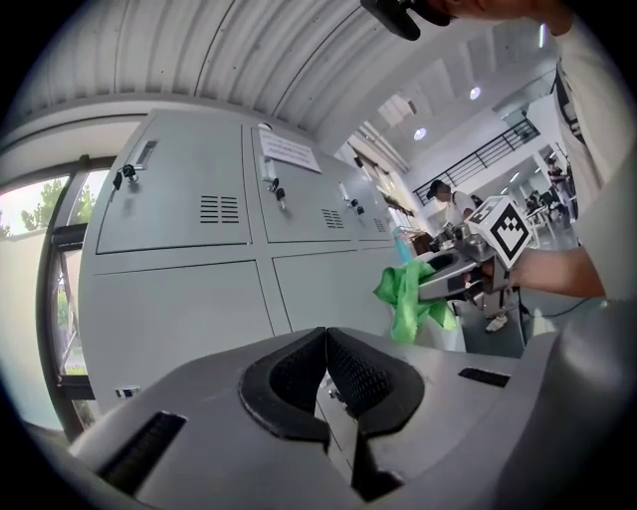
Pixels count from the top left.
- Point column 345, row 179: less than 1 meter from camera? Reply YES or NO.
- YES
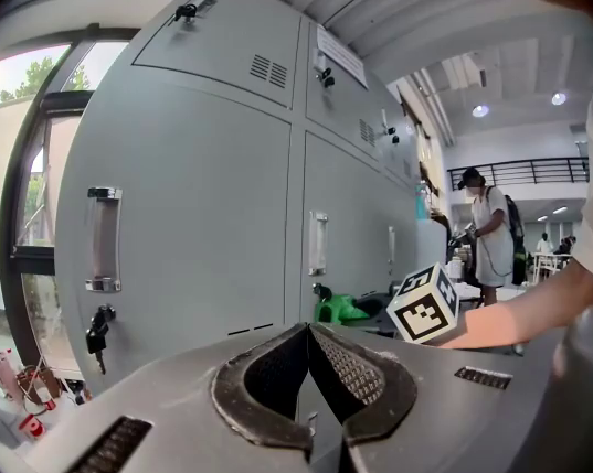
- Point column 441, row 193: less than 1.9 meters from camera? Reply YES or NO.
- NO
